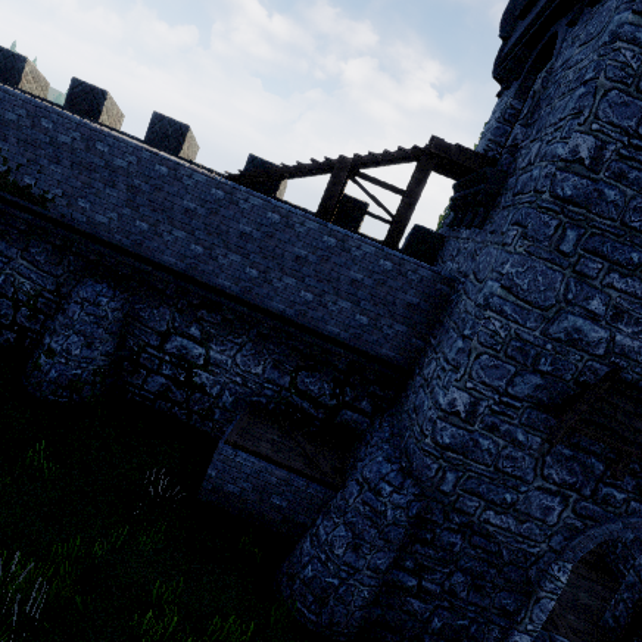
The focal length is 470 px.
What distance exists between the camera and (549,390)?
8604mm

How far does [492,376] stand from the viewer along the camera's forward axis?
341 inches

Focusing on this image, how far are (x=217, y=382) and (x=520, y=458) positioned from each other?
7836 millimetres

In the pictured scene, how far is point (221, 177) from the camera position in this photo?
12.3m

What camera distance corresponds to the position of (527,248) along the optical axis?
26.8 feet

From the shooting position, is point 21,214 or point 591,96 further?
point 21,214

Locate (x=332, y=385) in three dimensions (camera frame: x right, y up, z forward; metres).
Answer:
(0.32, -1.66, 12.79)

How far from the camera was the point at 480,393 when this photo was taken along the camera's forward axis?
8.74m

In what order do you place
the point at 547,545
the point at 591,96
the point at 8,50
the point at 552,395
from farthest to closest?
the point at 8,50 > the point at 547,545 > the point at 552,395 > the point at 591,96

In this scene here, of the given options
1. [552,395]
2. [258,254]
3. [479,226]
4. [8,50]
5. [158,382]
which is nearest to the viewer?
[552,395]

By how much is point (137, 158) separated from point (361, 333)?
708cm

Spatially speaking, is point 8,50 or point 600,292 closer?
point 600,292

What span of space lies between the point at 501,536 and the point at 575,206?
631cm

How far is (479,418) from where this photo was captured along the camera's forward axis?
29.0 ft

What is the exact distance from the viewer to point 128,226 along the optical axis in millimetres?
11958

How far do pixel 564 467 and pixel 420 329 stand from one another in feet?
14.2

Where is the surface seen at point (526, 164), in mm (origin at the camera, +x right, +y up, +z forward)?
(4238, 3254, 9366)

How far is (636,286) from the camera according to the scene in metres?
8.07

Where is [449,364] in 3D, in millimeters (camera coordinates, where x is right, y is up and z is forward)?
(2500, -799, 9110)

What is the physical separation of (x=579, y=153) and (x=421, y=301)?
489 cm

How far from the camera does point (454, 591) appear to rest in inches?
367

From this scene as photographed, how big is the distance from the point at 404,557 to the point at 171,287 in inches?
334

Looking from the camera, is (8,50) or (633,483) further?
(8,50)
